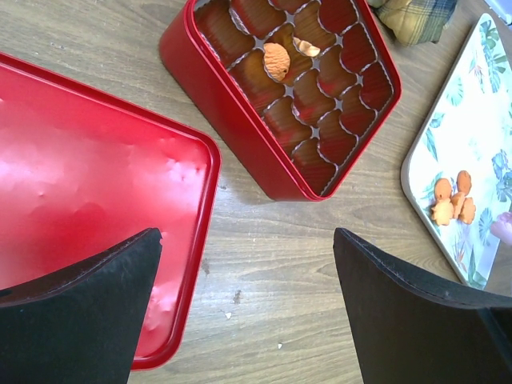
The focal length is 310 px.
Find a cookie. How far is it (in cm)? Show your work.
Pixel: (465, 184)
Edge pixels: (464, 170), (464, 193)
Apparent span = 193 - 170 = 23 px
Real span ≈ 3.7 cm
Depth = focal length · real span / apparent span = 310 · 3.7 / 23 = 49.9 cm
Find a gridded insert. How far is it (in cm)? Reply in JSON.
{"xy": [321, 112], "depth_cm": 30.1}
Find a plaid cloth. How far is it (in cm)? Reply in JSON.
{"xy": [417, 22], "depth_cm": 39.2}
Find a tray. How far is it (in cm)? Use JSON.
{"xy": [98, 170], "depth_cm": 22.1}
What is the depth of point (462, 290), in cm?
7.6
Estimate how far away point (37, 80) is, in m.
0.20
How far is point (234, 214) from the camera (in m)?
0.28
